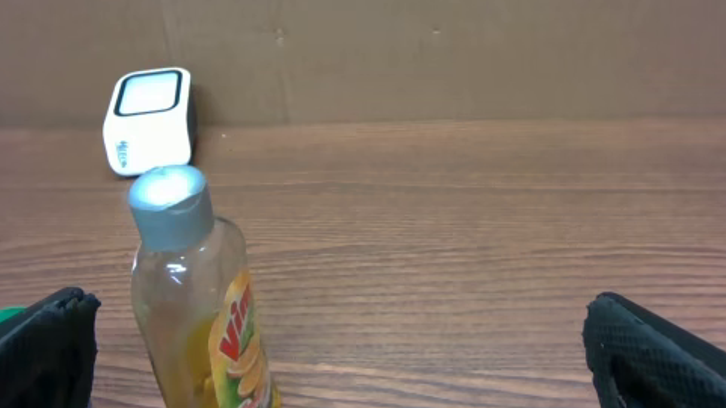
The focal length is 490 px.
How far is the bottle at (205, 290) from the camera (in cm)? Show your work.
Actual size ≈ 4.9 cm
Edges: (133, 307), (249, 281)
Size in the image = √((249 − 133)² + (307 − 281)²) = 119 px
Distance = focal length × actual size / size in the image = 490 × 4.9 / 119 = 20.2 cm
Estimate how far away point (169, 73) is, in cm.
60.2
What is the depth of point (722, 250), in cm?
37.4
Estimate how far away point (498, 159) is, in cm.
53.1
